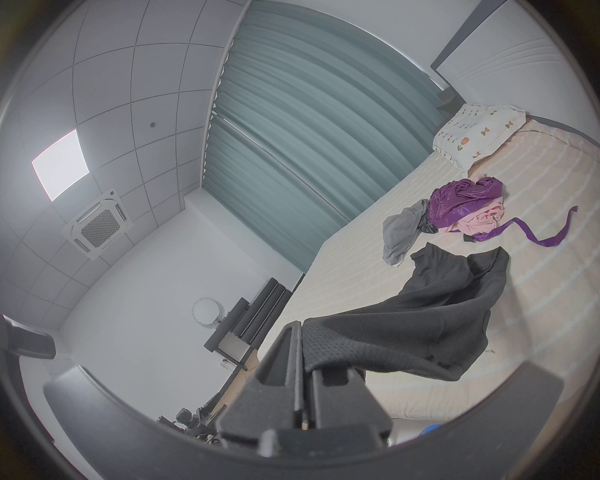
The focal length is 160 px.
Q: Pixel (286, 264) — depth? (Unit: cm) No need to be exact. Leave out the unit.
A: 319
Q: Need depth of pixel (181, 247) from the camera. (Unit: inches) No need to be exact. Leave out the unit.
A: 106
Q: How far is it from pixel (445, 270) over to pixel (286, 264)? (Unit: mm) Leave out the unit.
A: 2938
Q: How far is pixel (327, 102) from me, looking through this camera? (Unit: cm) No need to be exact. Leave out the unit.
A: 126
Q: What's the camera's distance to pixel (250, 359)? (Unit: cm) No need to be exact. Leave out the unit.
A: 230
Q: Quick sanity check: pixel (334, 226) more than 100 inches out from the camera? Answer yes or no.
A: No
